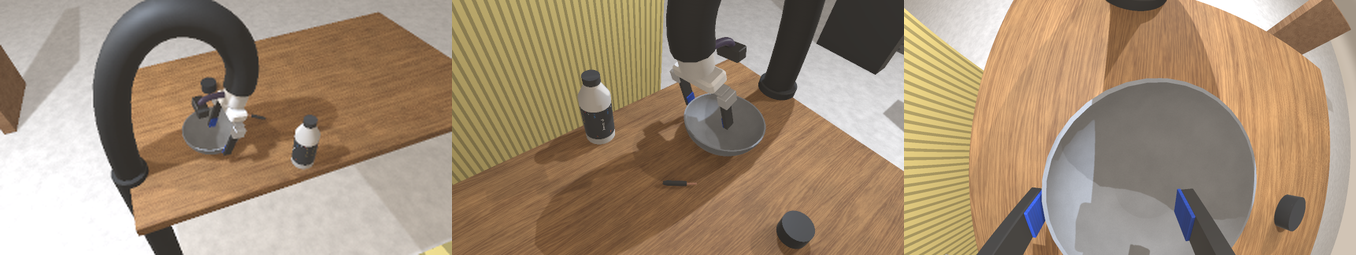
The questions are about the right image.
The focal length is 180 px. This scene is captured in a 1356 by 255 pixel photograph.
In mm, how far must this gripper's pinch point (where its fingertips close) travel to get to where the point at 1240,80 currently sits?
195

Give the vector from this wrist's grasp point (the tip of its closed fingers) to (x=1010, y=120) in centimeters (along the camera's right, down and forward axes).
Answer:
(-9.9, -5.7, 3.3)

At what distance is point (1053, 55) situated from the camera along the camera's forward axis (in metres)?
0.16

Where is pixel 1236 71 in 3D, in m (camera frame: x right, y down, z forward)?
(0.129, -0.068, 0.184)

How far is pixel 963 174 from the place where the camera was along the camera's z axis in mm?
386

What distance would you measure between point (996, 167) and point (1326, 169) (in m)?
0.55

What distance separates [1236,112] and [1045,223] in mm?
228

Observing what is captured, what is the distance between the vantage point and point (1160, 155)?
155 mm

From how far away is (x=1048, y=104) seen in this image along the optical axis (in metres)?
0.15

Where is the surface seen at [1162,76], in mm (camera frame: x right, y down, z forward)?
(31, -50, 168)

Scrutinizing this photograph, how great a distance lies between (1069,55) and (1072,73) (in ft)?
0.07

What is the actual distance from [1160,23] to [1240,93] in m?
0.12

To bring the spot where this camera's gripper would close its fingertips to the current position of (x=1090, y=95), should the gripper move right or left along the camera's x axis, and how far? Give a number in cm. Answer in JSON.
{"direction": "left", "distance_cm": 2.3}

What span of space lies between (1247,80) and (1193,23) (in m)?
0.10

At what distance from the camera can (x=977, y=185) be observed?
130mm

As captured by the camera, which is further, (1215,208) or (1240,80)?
(1240,80)

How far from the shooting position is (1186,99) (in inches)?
5.10

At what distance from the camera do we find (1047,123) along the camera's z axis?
0.487ft

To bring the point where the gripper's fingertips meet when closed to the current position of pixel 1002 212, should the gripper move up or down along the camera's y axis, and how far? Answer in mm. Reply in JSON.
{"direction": "down", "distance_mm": 34}

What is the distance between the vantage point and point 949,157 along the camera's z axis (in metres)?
0.33

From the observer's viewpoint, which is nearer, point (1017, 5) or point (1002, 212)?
point (1002, 212)

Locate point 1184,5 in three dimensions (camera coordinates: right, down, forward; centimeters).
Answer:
(6.9, -15.8, 18.6)

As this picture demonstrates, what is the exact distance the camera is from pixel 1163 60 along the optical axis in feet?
0.56

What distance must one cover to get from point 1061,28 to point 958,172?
0.56 metres
